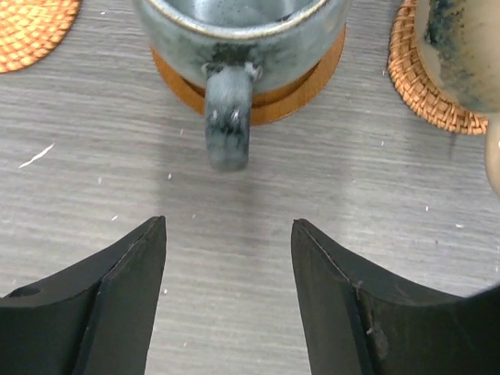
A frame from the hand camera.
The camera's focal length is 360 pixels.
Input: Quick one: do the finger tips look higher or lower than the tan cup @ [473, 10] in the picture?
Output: lower
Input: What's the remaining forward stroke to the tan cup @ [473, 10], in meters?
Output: 0.048 m
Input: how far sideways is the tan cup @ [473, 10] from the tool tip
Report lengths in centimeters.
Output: 8.9 cm right
